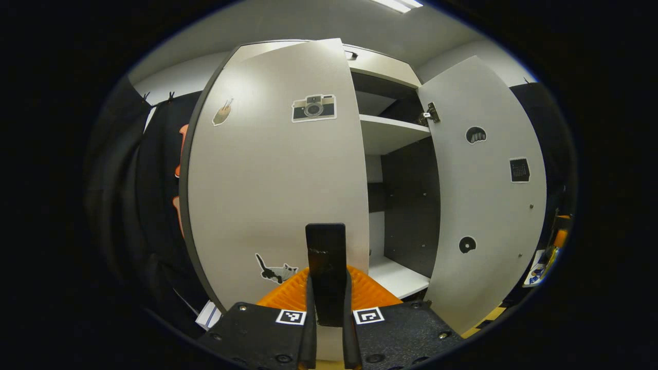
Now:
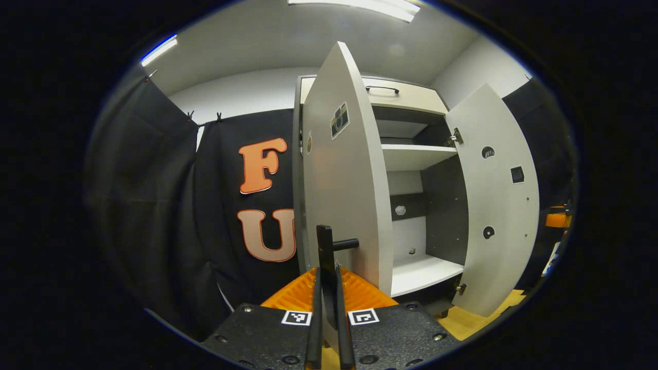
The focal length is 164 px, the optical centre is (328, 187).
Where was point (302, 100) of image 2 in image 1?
[226, 65]
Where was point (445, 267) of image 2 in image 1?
[405, 278]
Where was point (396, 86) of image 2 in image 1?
[356, 51]
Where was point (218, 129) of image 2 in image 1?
[167, 109]
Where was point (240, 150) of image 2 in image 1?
[181, 129]
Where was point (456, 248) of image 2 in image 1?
[420, 254]
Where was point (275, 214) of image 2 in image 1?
hidden
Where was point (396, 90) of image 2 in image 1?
[354, 54]
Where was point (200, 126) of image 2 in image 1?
[153, 107]
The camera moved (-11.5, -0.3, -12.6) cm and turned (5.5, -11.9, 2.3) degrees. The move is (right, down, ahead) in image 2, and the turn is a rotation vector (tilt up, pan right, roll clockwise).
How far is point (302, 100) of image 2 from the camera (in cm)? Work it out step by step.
In image 1: (226, 65)
Lens distortion: too large to triangulate
Depth: about 42.0 cm
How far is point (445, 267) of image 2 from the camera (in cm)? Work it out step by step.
In image 1: (405, 278)
Lens distortion: too large to triangulate
Depth: about 42.2 cm
